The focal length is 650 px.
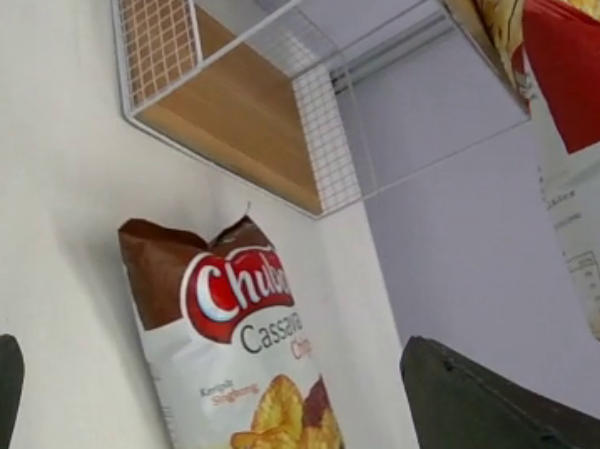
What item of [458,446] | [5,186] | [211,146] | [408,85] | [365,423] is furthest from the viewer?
[408,85]

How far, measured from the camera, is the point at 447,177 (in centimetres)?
93.8

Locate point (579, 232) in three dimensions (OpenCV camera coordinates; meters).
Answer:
(0.133, 0.005, 0.329)

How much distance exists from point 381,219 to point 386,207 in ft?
0.061

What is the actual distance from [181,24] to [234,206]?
0.558 feet

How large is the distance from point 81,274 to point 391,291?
1.942ft

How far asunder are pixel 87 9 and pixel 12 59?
123 millimetres

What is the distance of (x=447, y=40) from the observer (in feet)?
3.261

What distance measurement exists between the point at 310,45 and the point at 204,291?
0.642m

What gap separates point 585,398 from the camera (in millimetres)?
781

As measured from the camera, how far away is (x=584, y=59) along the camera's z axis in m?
0.323

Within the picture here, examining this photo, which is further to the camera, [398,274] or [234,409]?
[398,274]

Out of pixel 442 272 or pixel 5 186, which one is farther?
pixel 442 272

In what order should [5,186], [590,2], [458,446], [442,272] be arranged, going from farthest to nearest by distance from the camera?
[442,272] > [590,2] > [5,186] > [458,446]

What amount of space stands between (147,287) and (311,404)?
14.0 cm

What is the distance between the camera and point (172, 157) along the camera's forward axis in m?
0.556

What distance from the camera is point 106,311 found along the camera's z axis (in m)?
0.414

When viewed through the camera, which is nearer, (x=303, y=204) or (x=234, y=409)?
(x=234, y=409)

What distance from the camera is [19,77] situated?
43.2 cm

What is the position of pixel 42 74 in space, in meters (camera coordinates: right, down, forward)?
(-0.183, -0.107, 0.454)

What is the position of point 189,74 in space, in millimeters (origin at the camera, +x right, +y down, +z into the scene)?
(-85, -114, 498)

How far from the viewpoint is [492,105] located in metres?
0.934

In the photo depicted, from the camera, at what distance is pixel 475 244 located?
2.933ft
